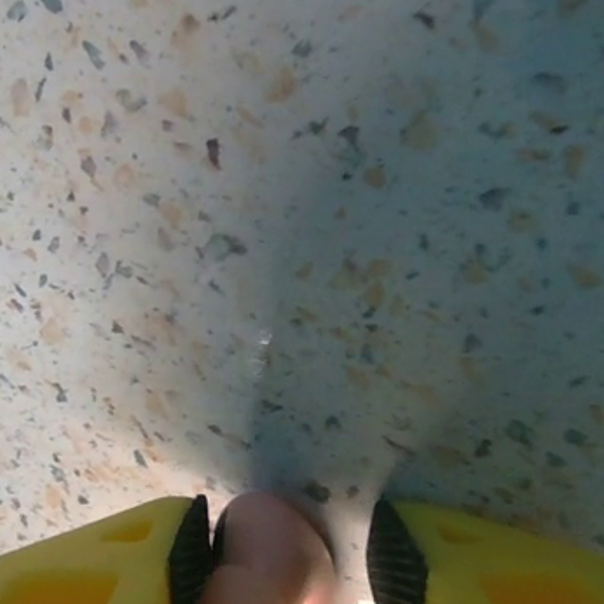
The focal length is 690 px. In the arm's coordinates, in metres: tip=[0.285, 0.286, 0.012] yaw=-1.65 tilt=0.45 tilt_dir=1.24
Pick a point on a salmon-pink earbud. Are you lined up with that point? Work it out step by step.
Salmon-pink earbud: at (257, 576)
Going straight down, the gripper lands at: (295, 531)
Offset right in the picture ≈ -0.001 m
Offset up in the picture ≈ 0.000 m
Picture right, in the arm's axes = (cos(yaw), sin(yaw)) = (cos(-1.65), sin(-1.65)) = (-0.079, -0.997)
Picture up, in the arm's axes = (-sin(yaw), cos(yaw)) = (0.997, -0.079)
Move = offset right × picture right + offset up × picture up = -0.001 × (-0.079, -0.997) + 0.000 × (0.997, -0.079) = (0.000, 0.001) m
New position = tip + move = (0.285, 0.286) + (0.000, 0.001) = (0.285, 0.287) m
Distance to move = √(0.000² + 0.001²) = 0.001 m
Lined up (within 0.02 m)? 0.001 < 0.02, so yes
